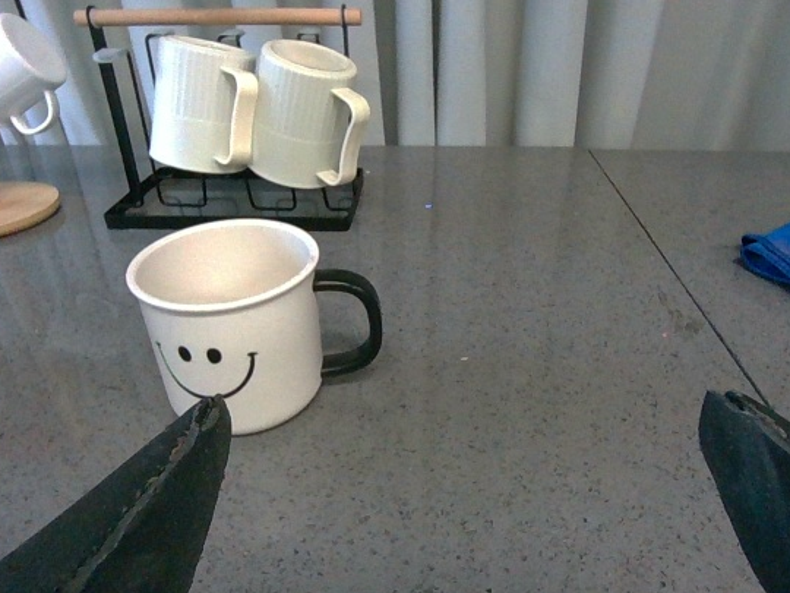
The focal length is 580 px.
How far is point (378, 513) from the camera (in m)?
0.27
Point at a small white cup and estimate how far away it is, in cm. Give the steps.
Pixel: (205, 82)
Edge pixels: (197, 172), (210, 41)
Size in pixels = √((210 − 197)² + (172 − 41)²) = 132 px
Real size ≈ 10.4 cm
Distance = focal length × real size ÷ size in pixels = 580 × 10.4 ÷ 132 = 45.7 cm
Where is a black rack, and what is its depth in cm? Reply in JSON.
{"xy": [173, 199], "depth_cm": 58.6}
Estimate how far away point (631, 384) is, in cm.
34.3
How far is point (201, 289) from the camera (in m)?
0.33
